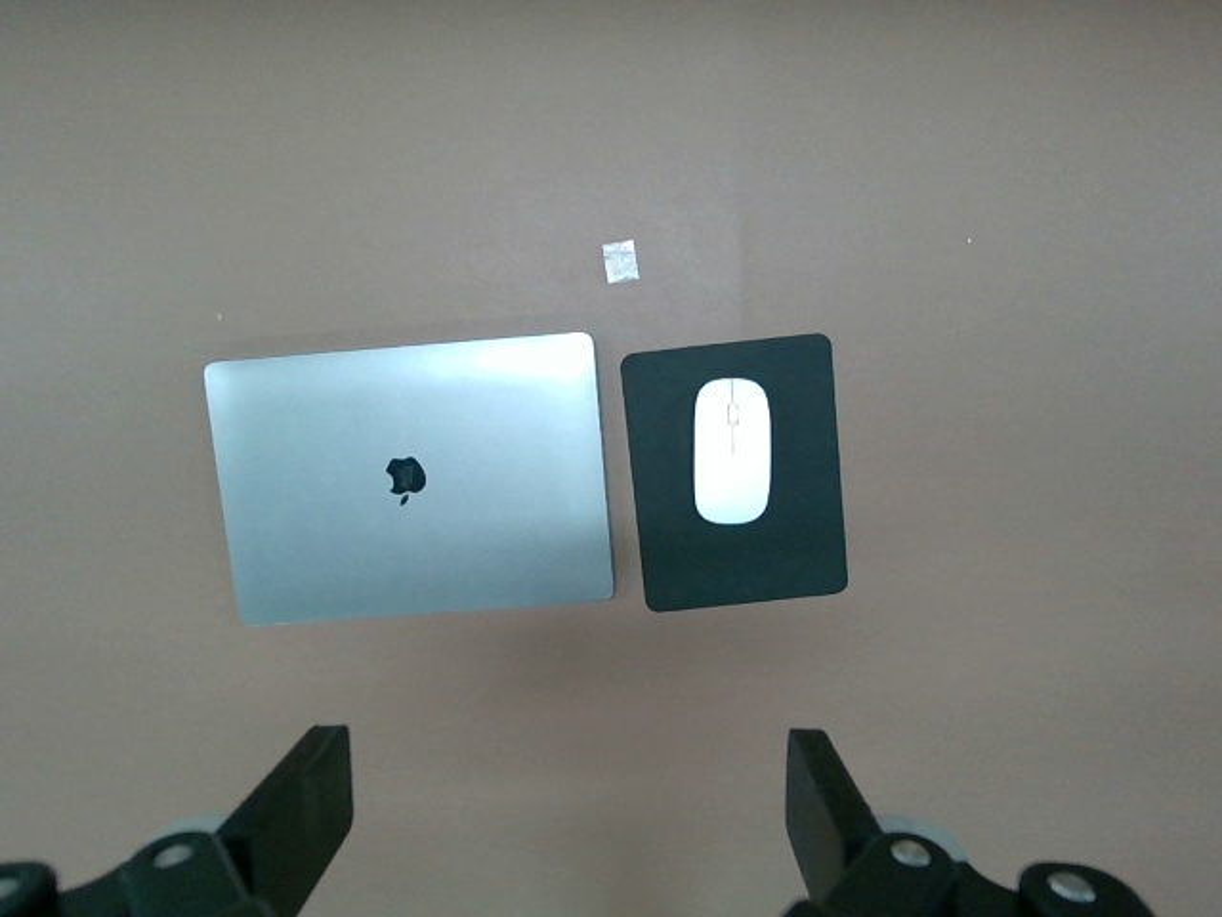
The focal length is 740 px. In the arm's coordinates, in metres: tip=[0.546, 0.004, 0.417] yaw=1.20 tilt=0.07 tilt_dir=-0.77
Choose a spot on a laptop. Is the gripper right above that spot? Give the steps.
Laptop: at (426, 478)
Going straight down, the gripper lands at: (618, 465)
Offset right in the image ≈ -0.149 m
Offset up in the image ≈ -0.006 m
Image right, in the arm's axes = (cos(yaw), sin(yaw)) = (cos(1.20), sin(1.20)) = (0.362, 0.932)
Image up, in the arm's axes = (-sin(yaw), cos(yaw)) = (-0.932, 0.362)
Move = offset right × image right + offset up × image up = -0.149 × (0.362, 0.932) + (-0.006) × (-0.932, 0.362) = (-0.048, -0.141) m
Goal = tip + move = (0.546, 0.004) + (-0.048, -0.141) = (0.498, -0.137) m
Length of the move = √((-0.048)² + (-0.141)²) = 0.149 m
Lined up (within 0.02 m)? 0.149 ≥ 0.02, so no
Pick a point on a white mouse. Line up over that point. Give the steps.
White mouse: at (732, 457)
Going straight down, the gripper lands at: (618, 465)
Offset right in the image ≈ 0.089 m
Offset up in the image ≈ 0.005 m
Image right, in the arm's axes = (cos(yaw), sin(yaw)) = (cos(1.20), sin(1.20)) = (0.362, 0.932)
Image up, in the arm's axes = (-sin(yaw), cos(yaw)) = (-0.932, 0.362)
Move = offset right × image right + offset up × image up = 0.089 × (0.362, 0.932) + 0.005 × (-0.932, 0.362) = (0.028, 0.085) m
Goal = tip + move = (0.546, 0.004) + (0.028, 0.085) = (0.574, 0.089) m
Length of the move = √(0.028² + 0.085²) = 0.089 m
Lined up before moving (within 0.02 m)? 0.089 ≥ 0.02, so no
